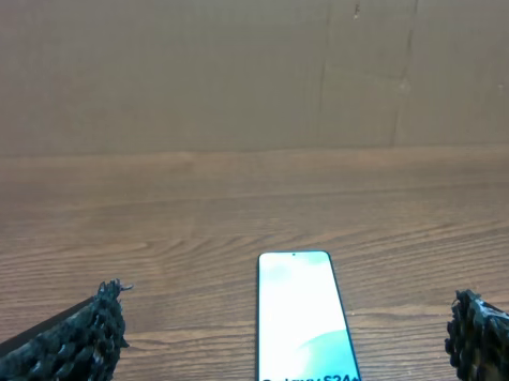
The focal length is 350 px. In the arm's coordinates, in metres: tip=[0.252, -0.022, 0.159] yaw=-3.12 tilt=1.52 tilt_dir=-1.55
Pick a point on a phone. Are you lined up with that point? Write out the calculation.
Phone: pixel (307, 353)
Where the gripper would land if lowered straight down: below the picture
Error right in the picture ≈ 0.019 m
Error up in the picture ≈ 0.104 m
Picture right, in the arm's axes = (cos(yaw), sin(yaw)) = (cos(-3.12), sin(-3.12)) = (-1.000, -0.022)
Picture up, in the arm's axes = (-sin(yaw), cos(yaw)) = (0.022, -1.000)
Move = error right · picture right + error up · picture up = 0.019 · (-1.000, -0.022) + 0.104 · (0.022, -1.000) = (-0.017, -0.104) m
Target = tip + move = (0.252, -0.022) + (-0.017, -0.104) = (0.235, -0.126) m
Distance to move = √((-0.017)² + (-0.104)²) = 0.105 m
Lined up (within 0.02 m)? 0.105 ≥ 0.02, so no
